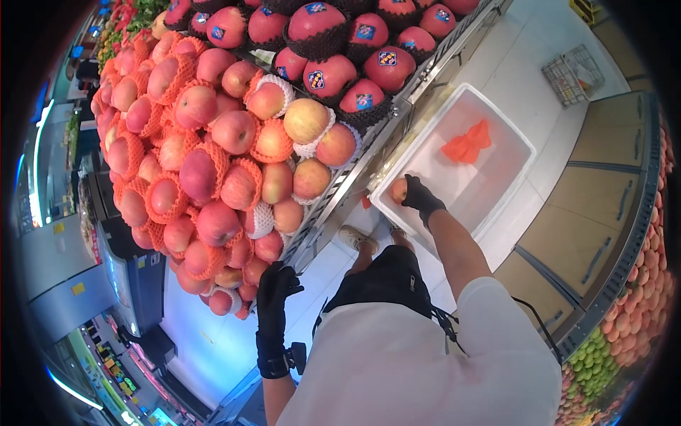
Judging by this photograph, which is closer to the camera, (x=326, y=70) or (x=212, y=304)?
(x=326, y=70)

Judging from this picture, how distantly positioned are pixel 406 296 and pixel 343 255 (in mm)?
1095

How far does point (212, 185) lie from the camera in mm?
317

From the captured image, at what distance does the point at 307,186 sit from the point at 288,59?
0.254m

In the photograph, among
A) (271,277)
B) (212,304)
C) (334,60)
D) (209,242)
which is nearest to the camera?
(334,60)

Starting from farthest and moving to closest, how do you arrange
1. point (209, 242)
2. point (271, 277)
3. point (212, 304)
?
1. point (212, 304)
2. point (271, 277)
3. point (209, 242)

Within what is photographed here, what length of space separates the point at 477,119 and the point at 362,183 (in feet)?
1.679

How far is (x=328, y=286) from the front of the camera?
1524mm

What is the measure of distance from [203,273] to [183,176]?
214mm

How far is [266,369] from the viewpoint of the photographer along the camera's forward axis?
32.9 centimetres

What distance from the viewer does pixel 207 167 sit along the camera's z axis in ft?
0.950

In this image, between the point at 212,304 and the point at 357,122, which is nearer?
the point at 357,122

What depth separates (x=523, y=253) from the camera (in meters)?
1.035

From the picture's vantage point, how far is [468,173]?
694 mm

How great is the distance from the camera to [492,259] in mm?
1306

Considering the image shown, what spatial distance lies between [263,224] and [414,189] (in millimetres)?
434

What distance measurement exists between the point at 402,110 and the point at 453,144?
0.272 m

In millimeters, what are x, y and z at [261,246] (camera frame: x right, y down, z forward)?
(-208, 54, 488)

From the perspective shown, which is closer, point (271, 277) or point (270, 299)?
point (270, 299)

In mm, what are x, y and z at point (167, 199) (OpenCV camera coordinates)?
(-345, -44, 306)

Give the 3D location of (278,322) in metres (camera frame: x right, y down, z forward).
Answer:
(-0.141, 0.195, 0.385)

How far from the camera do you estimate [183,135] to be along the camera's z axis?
301 millimetres

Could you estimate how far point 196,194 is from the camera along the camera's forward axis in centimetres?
29.5
